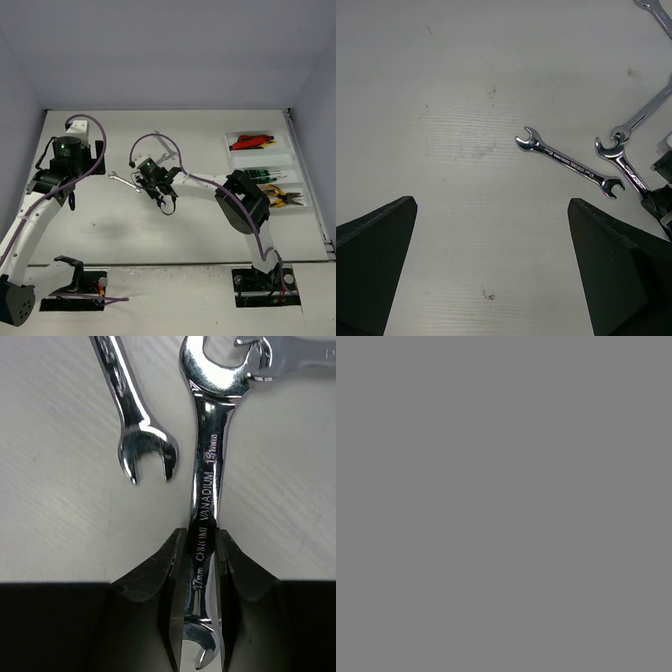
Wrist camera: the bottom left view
Q1. How far apart are the jaw tips and the vanadium-stamped wrench near [207, 467]?
A1. My estimate: 3.7 centimeters.

